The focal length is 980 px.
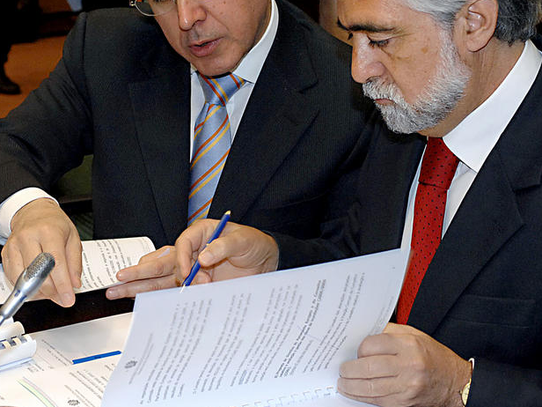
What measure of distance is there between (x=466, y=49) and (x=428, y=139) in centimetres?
25

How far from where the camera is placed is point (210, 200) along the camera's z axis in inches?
79.2

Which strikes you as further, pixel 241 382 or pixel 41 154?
pixel 41 154

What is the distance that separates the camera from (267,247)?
5.41ft

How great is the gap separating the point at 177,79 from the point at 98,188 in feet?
0.94

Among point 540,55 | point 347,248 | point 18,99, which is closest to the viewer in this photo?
point 540,55

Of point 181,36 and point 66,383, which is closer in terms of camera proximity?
point 66,383

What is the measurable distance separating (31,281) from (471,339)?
2.29ft

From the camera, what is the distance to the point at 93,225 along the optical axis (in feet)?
6.94

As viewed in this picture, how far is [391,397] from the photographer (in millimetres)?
1320

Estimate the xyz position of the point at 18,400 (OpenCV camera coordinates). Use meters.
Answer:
(-0.33, 0.26, 1.30)

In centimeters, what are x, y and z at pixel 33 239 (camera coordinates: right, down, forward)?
(-38, 6, 155)

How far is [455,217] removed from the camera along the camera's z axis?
1.52m

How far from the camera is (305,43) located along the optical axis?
2045mm

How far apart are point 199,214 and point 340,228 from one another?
11.6 inches

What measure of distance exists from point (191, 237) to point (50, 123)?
699 mm

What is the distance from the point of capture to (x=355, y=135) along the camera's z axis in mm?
1957

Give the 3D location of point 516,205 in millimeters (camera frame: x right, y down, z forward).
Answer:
(363, 3, 1473)

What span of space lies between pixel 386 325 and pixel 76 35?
1109mm

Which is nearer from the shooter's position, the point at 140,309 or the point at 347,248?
the point at 140,309

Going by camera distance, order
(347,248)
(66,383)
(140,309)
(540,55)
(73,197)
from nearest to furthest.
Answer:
(140,309)
(66,383)
(540,55)
(347,248)
(73,197)

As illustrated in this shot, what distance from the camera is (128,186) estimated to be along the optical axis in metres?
2.01

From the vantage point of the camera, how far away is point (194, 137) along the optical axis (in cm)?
204
